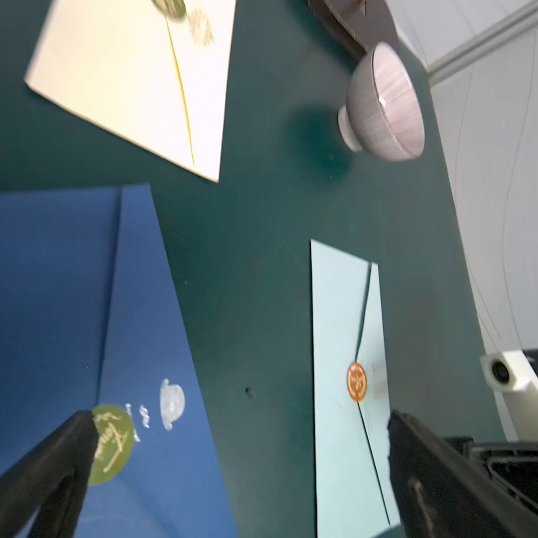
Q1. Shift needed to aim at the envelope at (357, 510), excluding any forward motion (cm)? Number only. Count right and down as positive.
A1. [9.0, 18.4]

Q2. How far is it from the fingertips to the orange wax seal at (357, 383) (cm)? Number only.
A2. 20.5

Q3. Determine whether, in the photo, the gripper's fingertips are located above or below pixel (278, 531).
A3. above

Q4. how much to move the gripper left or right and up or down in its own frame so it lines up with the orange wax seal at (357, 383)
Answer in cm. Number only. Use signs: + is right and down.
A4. [10.1, 12.3]

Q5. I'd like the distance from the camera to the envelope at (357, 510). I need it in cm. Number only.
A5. 23.6

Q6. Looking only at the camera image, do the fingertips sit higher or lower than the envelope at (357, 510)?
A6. higher

